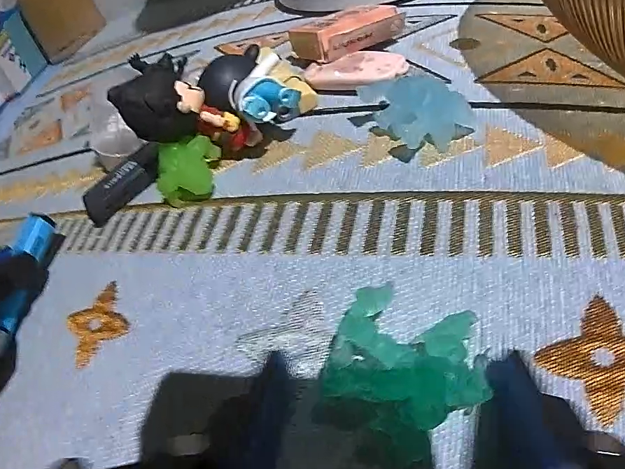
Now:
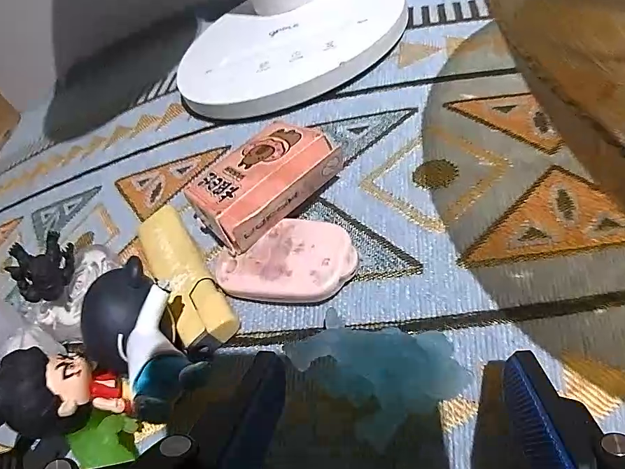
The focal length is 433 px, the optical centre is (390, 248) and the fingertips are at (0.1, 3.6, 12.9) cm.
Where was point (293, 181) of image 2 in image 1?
[372, 22]
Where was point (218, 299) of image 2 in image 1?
[305, 84]
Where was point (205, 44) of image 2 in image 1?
out of view
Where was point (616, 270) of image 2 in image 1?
[583, 96]
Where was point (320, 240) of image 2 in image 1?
[384, 57]
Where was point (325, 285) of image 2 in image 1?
[386, 75]
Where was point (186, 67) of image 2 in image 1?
out of view
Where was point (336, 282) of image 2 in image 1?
[393, 75]
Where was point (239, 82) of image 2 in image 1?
out of view
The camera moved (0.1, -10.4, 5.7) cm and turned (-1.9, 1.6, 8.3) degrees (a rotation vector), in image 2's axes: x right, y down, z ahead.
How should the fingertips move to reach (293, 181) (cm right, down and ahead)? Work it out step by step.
Match in image 1: (372, 22)
Lens distortion: too large to triangulate
Estimated depth ≈ 15.4 cm
Right of the camera = (x - centre x) × depth / focal length = (293 - 390) × 15.4 / 433 = -3.4 cm
Down from the camera = (y - centre y) × depth / focal length = (181 - 248) × 15.4 / 433 = -2.4 cm
Offset = (right, down, depth) - fingertips = (-3.4, -2.4, 15.4) - (0.1, 3.6, 12.9) = (-3.5, -6.0, 2.5) cm
Between the fingers? no
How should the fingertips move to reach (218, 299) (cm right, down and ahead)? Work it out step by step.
Match in image 1: (305, 84)
Lens distortion: too large to triangulate
Estimated depth ≈ 15.2 cm
Right of the camera ≈ -6.4 cm
Down from the camera ≈ 1.9 cm
Offset = (right, down, depth) - fingertips = (-6.4, 1.9, 15.2) - (0.1, 3.6, 12.9) = (-6.5, -1.7, 2.3) cm
Between the fingers? no
